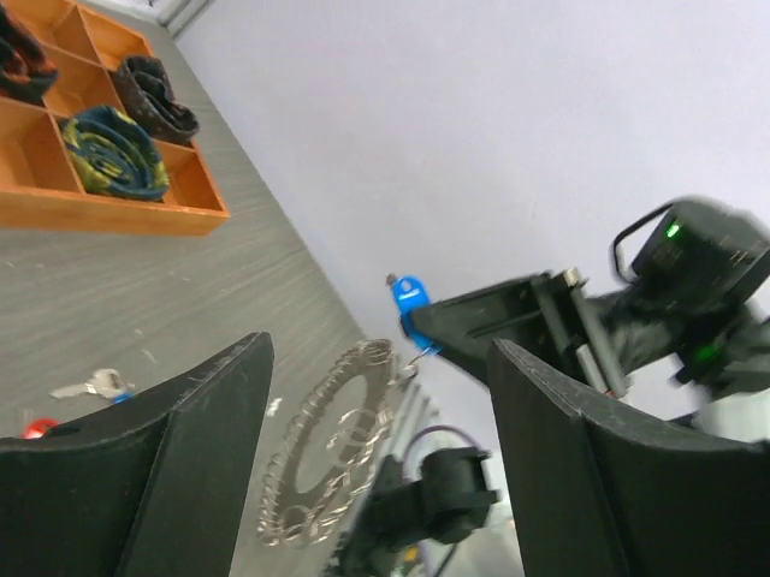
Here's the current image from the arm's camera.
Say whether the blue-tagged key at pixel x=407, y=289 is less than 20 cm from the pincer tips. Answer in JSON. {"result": true}
